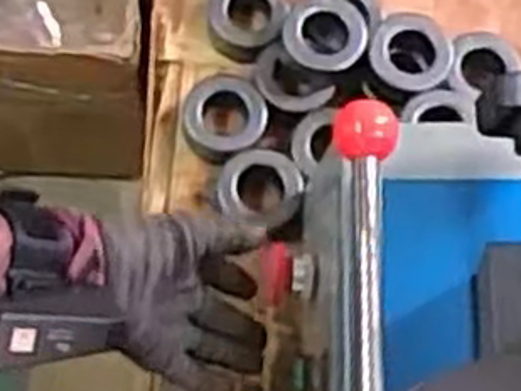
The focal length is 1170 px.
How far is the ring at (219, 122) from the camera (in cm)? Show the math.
Endpoints: (180, 116), (269, 116)
Real size ≈ 6.7 cm
Apparent size = 269 - 180 = 89 px
Distance from the camera = focal length * real size / apparent size = 1170 * 6.7 / 89 = 88.1 cm
